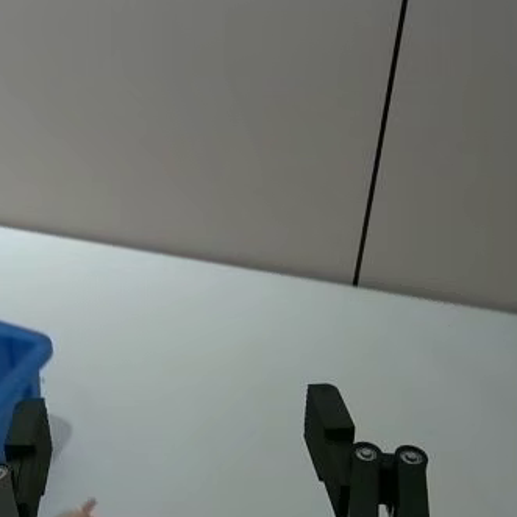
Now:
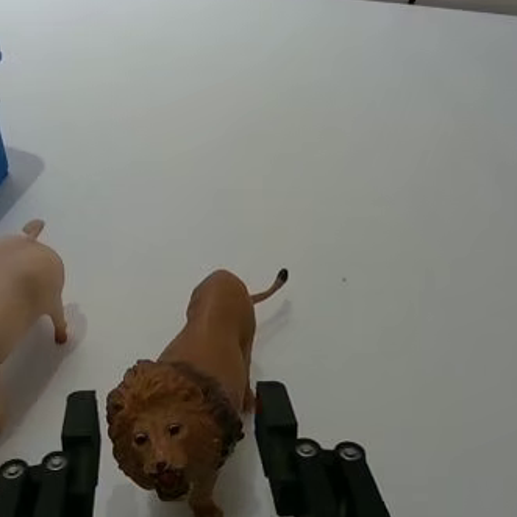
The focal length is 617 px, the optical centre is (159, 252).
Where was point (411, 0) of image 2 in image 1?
[355, 282]
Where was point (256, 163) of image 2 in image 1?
[245, 432]
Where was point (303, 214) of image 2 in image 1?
[286, 482]
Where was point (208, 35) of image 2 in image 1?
[197, 308]
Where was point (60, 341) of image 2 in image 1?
out of view
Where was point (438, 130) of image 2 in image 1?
[385, 405]
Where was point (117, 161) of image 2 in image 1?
[132, 427]
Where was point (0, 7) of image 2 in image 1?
[24, 272]
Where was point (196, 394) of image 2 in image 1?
out of view
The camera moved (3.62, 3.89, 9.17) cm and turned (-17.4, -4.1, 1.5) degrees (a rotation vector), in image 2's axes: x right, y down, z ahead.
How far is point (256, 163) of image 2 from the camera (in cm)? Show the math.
In image 1: (245, 432)
Lens distortion: small
Corrected for the turn = (245, 432) rotated by (17.4, 4.1, -1.5) degrees = (289, 238)
Parallax in y = 238 - 163 = 75 px
Pixels from centre = 238 - 252 = -14 px
Depth = (focal length × move down - pixels from centre × move ahead) / parallax = (617 × 3.89 - (-14) × 9.17) / 75 = (2400.13 - (-128.38)) / 75 = 2528.51 / 75 = 33.7 cm
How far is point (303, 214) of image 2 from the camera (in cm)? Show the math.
In image 1: (286, 482)
Lens distortion: small
Corrected for the turn = (286, 482) rotated by (17.4, 4.1, -1.5) degrees = (327, 283)
Parallax in y = 283 - 214 = 69 px
Pixels from centre = 283 - 252 = 31 px
Depth = (focal length × move down - pixels from centre × move ahead) / parallax = (617 × 3.89 - 31 × 9.17) / 69 = (2400.13 - 284.27) / 69 = 2115.86 / 69 = 30.7 cm
